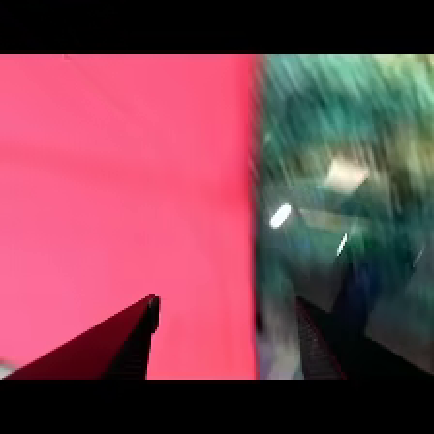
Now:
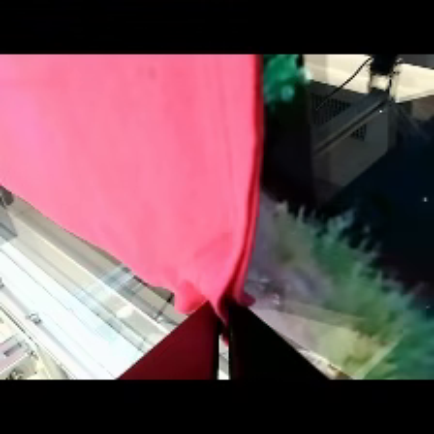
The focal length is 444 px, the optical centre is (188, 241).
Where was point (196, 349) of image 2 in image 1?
on the gripper
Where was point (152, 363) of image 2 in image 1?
on the gripper
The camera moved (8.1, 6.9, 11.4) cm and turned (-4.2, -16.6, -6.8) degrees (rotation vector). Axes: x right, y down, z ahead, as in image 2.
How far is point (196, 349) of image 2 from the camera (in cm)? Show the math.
In image 1: it moves with the camera, so can't triangulate
Estimated depth ≈ 11.8 cm
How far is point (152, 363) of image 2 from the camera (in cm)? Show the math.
In image 1: it moves with the camera, so can't triangulate
Estimated depth ≈ 11.1 cm
